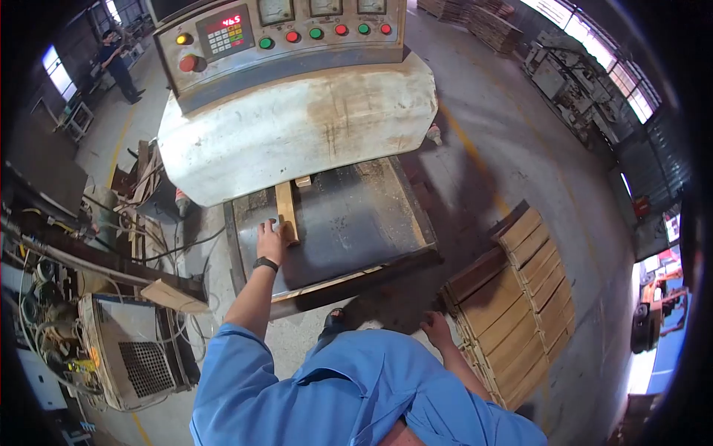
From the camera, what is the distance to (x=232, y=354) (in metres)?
0.282

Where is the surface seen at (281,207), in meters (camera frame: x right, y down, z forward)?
(-0.215, -0.086, 0.699)

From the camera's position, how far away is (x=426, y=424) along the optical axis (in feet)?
0.627

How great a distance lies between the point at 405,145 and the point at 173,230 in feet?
6.378

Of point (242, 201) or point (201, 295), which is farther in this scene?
point (201, 295)

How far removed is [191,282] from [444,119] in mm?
2630

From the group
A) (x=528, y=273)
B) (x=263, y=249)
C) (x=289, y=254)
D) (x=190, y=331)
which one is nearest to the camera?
(x=263, y=249)

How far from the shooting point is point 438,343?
0.566 metres

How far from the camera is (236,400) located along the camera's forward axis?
0.586 ft

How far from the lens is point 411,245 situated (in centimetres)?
75.4

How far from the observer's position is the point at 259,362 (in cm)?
28.8

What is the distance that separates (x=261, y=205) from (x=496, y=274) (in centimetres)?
140.9

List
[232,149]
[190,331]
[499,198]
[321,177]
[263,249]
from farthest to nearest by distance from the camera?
[499,198] > [190,331] > [321,177] > [263,249] > [232,149]

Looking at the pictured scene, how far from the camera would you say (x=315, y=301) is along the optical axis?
687 mm

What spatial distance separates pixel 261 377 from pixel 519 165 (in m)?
2.907

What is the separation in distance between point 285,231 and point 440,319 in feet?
1.798

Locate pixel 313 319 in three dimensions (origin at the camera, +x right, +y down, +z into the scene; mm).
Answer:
(-239, 553, 1418)

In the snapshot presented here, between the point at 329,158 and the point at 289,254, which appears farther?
the point at 289,254

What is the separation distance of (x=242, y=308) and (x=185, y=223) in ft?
5.432

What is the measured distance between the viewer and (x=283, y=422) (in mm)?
168

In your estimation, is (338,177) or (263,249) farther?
(338,177)

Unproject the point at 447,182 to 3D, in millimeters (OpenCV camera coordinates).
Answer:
(850, -459, 1839)

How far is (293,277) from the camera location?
698 mm
